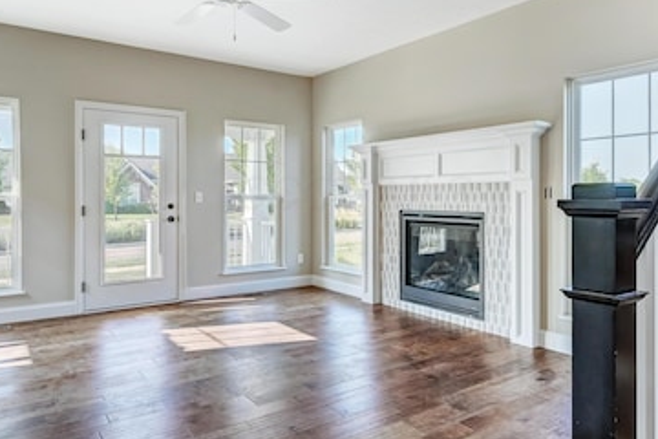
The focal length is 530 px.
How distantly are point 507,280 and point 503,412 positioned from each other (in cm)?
163

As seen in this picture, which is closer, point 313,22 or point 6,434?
point 6,434

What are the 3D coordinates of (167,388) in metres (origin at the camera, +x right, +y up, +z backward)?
(-0.96, -1.01, -3.27)

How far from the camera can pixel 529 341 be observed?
4021mm

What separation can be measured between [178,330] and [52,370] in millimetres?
1139

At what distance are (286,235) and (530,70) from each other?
3576mm

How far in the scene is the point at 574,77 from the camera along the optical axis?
3.77 meters

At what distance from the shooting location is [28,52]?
16.3 feet

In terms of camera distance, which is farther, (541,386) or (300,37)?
(300,37)

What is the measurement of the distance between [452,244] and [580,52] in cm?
200

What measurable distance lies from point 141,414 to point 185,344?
1.29 metres

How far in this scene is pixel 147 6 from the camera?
4278 millimetres

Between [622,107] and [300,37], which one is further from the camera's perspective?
[300,37]

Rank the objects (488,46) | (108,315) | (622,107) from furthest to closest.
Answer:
(108,315), (488,46), (622,107)

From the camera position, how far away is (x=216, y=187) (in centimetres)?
606

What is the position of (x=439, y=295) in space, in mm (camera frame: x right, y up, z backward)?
(1059, -709, -4975)

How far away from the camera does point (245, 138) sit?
6323mm

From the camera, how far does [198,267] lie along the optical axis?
19.6ft

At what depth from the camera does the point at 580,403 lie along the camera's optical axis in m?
1.01

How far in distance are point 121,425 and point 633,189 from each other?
8.75 feet

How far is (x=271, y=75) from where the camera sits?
21.0 feet

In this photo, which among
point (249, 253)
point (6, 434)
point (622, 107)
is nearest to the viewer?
point (6, 434)

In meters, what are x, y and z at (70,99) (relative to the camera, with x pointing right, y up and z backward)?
(-2.51, 1.18, -5.20)
